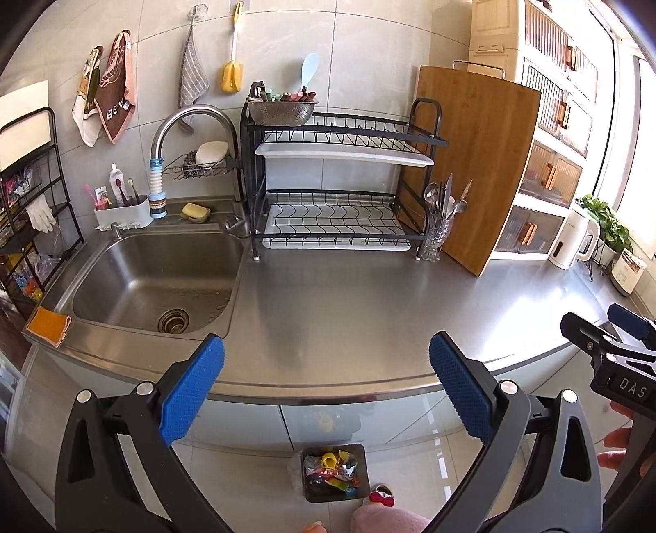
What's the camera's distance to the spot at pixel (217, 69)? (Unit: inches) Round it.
Around 19 inches.

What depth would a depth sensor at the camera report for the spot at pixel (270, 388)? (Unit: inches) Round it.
Around 13 inches.

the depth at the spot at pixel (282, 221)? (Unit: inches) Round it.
Around 25 inches.

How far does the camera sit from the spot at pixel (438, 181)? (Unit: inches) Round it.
Around 24 inches.

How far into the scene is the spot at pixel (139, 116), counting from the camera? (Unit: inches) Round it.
Around 20 inches.

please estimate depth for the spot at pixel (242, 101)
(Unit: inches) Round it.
Around 22 inches.

